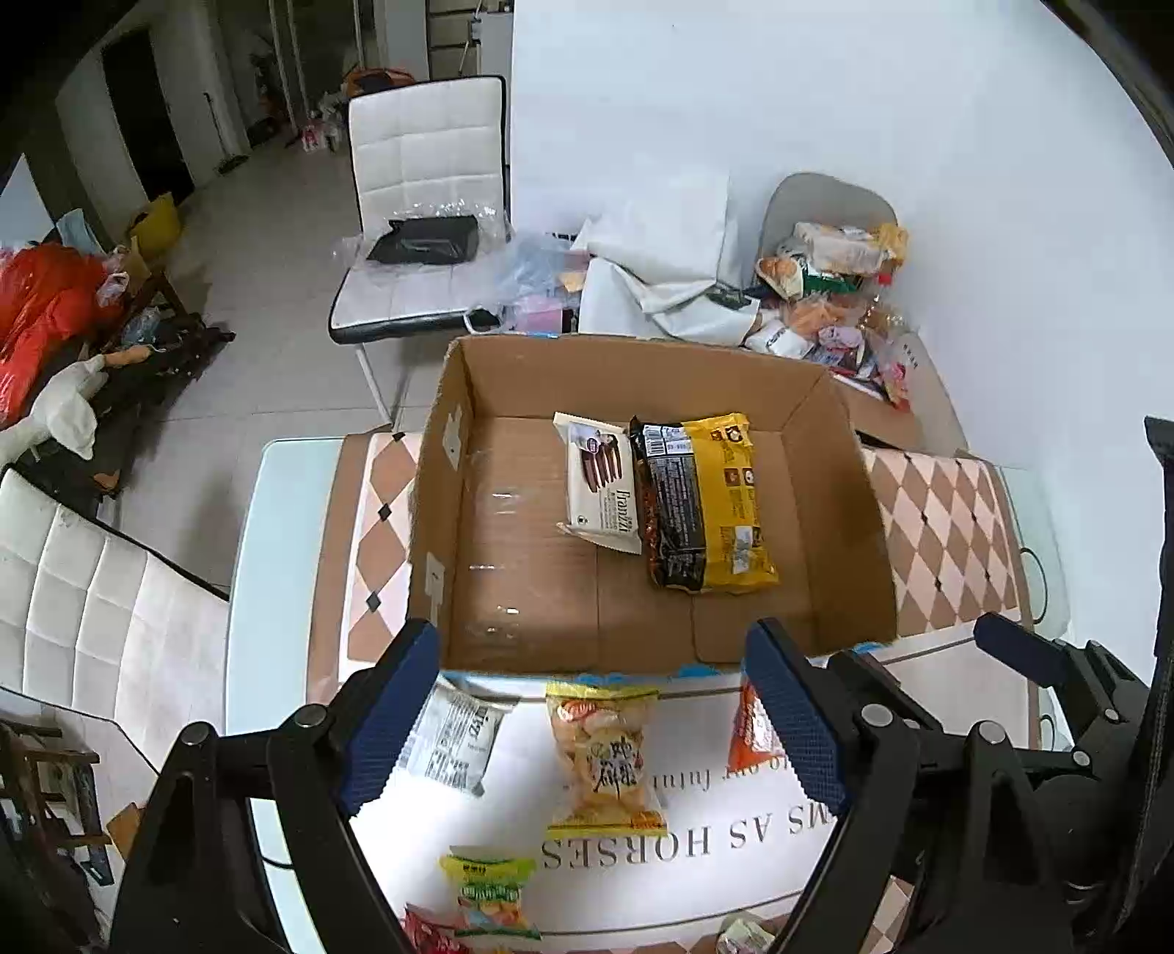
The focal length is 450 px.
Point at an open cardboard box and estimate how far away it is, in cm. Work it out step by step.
Location: (850, 514)
Edge pixels: (652, 674), (653, 342)
Size in pixels = sqrt((653 - 652)^2 + (674 - 342)^2) = 332 px
Real size ≈ 26.2 cm
Distance = focal length * real size / size in pixels = 450 * 26.2 / 332 = 35.5 cm
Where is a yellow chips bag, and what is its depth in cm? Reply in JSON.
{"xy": [605, 748], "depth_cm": 28.9}
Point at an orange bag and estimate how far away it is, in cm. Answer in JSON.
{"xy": [748, 734], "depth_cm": 30.1}
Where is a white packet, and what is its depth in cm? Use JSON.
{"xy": [455, 737], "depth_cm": 29.1}
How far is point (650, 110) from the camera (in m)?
0.64
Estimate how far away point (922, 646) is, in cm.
36.2
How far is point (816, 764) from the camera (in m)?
0.07
